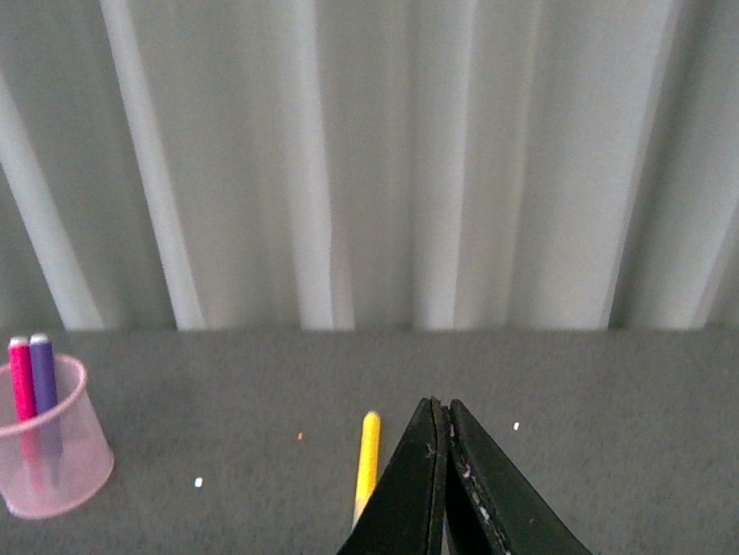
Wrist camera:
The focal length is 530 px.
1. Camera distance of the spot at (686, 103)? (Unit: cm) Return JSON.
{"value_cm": 53.3}
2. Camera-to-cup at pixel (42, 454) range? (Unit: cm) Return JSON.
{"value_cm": 38.2}
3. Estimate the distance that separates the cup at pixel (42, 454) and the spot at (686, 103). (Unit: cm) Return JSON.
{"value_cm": 65.4}
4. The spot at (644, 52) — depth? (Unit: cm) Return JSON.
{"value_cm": 48.4}
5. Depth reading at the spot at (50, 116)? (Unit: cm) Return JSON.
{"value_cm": 54.9}
